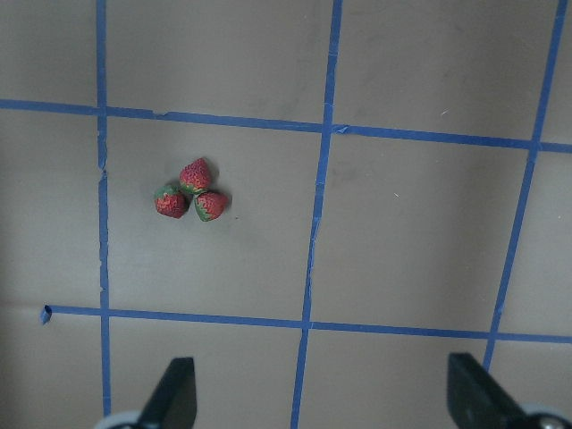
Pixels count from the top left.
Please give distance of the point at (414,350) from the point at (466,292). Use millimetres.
98 mm.

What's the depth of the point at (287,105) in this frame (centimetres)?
45.0 cm.

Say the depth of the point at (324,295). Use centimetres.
50.3 cm.

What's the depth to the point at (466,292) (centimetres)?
50.7 cm.

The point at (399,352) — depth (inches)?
20.6 in.

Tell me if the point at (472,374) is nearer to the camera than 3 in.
No.

